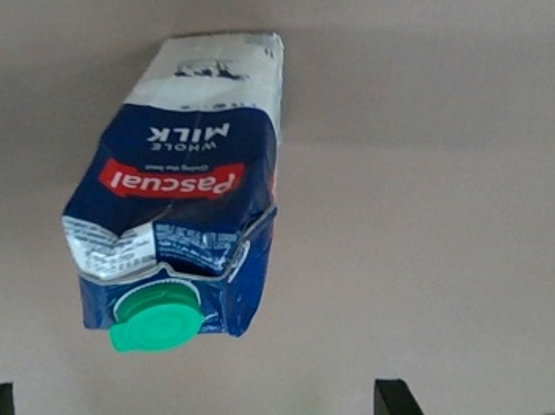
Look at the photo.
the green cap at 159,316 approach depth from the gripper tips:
2 in.
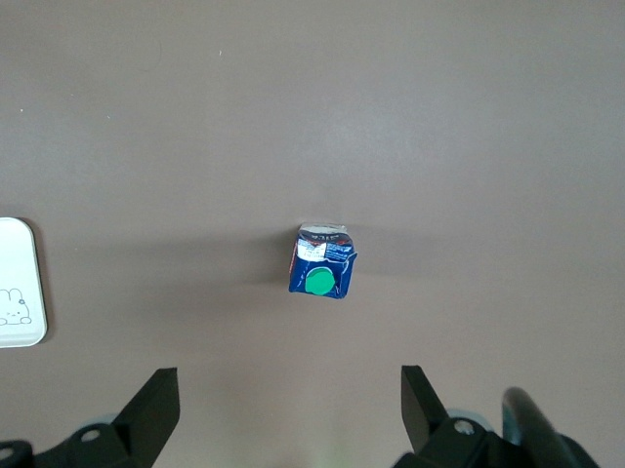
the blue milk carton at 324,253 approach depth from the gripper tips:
11 in.
